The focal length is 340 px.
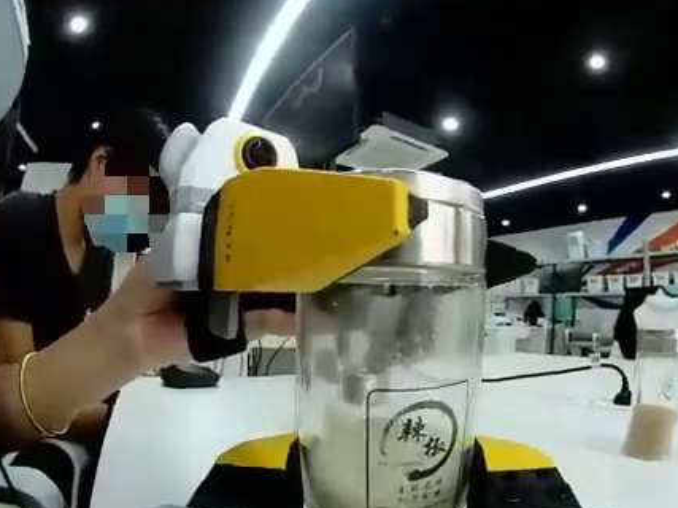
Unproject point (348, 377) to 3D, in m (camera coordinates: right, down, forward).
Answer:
(0.002, 0.030, 0.079)

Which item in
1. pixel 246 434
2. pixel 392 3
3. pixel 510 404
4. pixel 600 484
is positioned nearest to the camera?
pixel 600 484

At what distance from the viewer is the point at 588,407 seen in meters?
0.34

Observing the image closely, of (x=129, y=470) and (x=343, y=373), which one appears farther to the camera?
(x=129, y=470)

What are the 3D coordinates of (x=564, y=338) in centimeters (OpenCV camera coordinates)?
(304.9, 111.2, 371.2)

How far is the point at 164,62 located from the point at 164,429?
333.1 centimetres

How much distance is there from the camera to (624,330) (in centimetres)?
84.0

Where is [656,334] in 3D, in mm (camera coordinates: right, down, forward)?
(270, 62, 184)

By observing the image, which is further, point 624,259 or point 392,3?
point 624,259

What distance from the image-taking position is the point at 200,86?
287.7 cm

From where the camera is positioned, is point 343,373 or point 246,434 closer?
point 343,373

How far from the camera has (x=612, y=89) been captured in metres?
2.04

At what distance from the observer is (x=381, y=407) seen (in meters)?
0.08

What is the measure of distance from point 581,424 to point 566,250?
204.55 inches

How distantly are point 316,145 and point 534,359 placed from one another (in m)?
0.90

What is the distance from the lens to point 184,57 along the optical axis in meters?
2.47

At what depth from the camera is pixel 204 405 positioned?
15.45 inches

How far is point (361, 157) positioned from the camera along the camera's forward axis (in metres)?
3.57

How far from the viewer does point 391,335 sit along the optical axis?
0.08m

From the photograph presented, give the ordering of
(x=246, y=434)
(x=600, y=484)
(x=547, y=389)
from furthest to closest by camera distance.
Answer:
(x=547, y=389), (x=246, y=434), (x=600, y=484)

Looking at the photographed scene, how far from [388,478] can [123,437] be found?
1.001ft

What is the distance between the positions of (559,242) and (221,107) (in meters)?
5.07

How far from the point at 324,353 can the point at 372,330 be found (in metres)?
0.01
